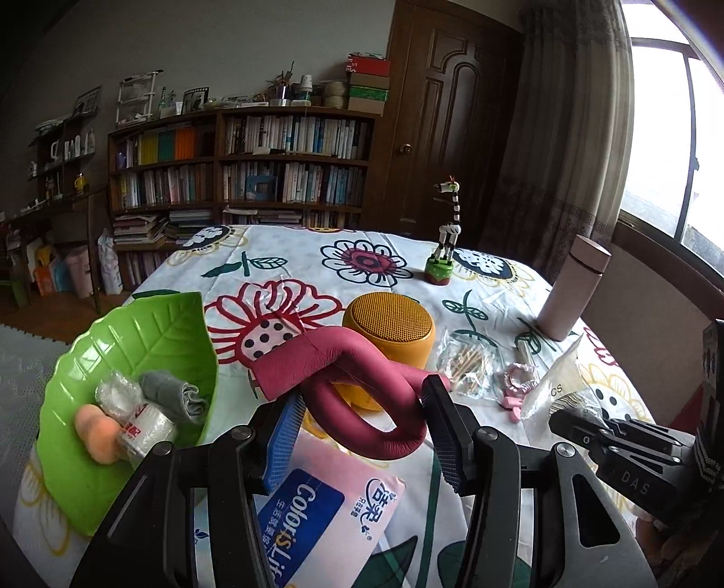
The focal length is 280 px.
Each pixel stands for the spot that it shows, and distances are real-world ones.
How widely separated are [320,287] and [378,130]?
1.173 meters

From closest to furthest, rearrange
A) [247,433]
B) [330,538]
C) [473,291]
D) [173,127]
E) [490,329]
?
[247,433] → [330,538] → [490,329] → [473,291] → [173,127]

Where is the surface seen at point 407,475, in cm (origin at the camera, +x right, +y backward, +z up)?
(3.2, -17.7, -12.5)

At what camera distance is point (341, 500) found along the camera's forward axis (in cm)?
11.6

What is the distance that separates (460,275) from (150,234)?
65.46 inches

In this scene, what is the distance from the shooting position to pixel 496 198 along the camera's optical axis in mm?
1434

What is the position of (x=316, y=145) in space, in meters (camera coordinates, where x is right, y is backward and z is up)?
(-0.240, -1.232, 0.819)

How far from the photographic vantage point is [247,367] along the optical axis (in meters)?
0.237

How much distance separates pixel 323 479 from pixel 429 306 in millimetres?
277

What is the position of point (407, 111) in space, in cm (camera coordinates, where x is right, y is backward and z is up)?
(25.2, -128.9, 111.1)

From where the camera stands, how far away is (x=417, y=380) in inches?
4.42

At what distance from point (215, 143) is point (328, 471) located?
150.3 cm

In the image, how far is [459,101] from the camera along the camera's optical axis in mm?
1276

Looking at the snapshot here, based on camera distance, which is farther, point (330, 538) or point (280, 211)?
point (280, 211)

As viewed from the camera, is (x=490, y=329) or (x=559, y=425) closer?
(x=559, y=425)

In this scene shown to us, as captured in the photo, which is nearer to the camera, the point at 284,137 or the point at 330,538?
the point at 330,538

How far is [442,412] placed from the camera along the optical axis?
0.086 meters

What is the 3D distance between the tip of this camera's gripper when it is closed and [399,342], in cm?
5.6

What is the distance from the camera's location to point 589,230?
0.896m

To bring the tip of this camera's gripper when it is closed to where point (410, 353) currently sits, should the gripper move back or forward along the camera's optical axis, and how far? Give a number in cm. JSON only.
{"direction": "forward", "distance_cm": 5.3}

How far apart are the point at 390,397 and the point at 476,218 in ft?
6.067

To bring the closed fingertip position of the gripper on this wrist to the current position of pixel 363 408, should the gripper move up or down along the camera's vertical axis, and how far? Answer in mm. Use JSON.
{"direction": "down", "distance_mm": 48}

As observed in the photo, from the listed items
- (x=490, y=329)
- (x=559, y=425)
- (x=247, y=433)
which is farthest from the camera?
(x=490, y=329)

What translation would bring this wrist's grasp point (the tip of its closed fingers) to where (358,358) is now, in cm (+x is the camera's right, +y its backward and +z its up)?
(-0.2, 2.7, 1.5)

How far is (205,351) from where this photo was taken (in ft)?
0.713

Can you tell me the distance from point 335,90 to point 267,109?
1.189 feet

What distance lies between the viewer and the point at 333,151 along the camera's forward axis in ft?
4.135
